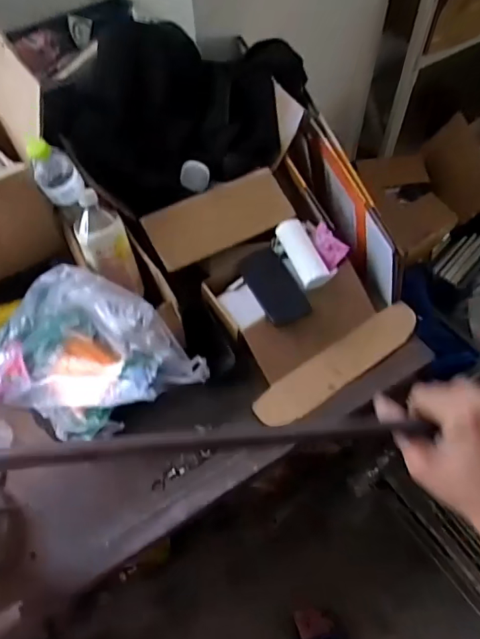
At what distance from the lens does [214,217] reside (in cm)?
91.2

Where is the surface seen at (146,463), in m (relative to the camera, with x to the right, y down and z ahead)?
(-0.157, 0.242, 0.812)

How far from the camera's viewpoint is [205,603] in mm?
1268

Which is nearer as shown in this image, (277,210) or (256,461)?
(256,461)

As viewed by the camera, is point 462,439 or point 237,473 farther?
point 237,473

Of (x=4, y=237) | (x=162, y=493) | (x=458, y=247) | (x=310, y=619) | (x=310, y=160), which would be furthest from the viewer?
(x=458, y=247)

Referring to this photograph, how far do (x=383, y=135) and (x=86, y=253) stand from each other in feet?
4.82

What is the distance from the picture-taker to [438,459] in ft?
1.26

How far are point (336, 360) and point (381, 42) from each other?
1.34 metres

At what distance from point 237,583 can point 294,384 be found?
73.7 cm

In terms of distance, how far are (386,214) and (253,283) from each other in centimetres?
98.6

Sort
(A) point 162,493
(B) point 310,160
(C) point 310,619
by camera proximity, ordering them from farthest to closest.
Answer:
1. (C) point 310,619
2. (B) point 310,160
3. (A) point 162,493

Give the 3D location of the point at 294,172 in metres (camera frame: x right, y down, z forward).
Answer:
(0.111, -0.299, 0.982)

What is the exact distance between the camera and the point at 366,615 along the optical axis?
4.167ft

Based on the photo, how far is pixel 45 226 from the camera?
88.6cm

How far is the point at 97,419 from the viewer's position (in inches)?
30.78

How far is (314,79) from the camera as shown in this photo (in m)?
1.76

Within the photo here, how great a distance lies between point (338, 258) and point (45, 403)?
1.873 feet

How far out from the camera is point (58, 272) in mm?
745

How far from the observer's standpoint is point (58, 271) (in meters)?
0.74

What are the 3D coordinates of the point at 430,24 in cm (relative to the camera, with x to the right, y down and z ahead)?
(60.3, -93.7, 153.5)

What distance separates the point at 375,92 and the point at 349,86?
0.10m

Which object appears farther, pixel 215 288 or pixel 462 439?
pixel 215 288
